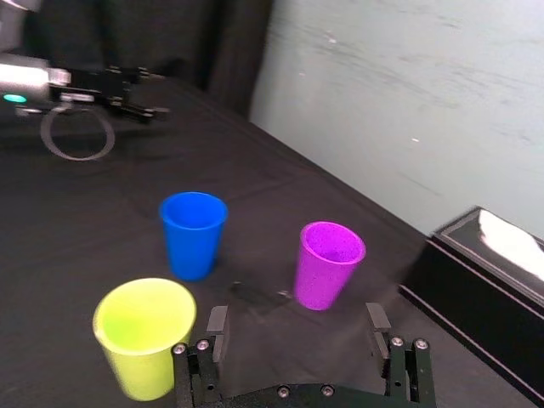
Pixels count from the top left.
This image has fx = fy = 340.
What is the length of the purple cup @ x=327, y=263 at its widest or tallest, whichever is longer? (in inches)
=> 3.8 inches
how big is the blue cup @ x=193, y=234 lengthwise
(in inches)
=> 3.8 inches
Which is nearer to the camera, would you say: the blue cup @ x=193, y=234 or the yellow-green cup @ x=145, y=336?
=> the yellow-green cup
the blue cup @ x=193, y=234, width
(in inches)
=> 2.2 inches
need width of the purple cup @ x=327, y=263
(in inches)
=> 2.2 inches
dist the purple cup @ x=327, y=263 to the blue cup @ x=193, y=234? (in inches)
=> 5.1 inches
